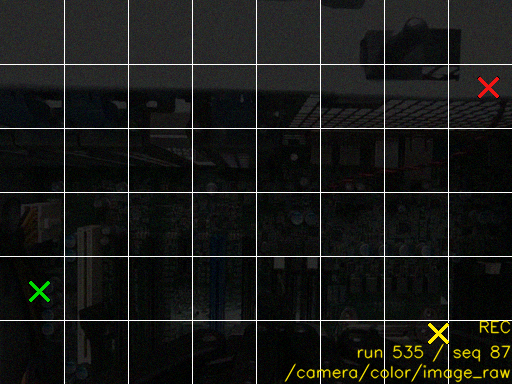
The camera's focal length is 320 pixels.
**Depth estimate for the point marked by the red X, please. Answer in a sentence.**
From the viewpoint of this photo, the point marked by the red X is 0.06 meters away.

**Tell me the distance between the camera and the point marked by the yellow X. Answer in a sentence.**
From the viewpoint of this photo, the point marked by the yellow X is 0.21 meters away.

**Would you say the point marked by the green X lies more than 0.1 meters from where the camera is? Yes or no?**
yes

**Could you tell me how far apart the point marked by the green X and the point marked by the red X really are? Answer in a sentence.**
In the real scene, the point marked by the green X and the point marked by the red X are separated by 0.25 meters, point to point.

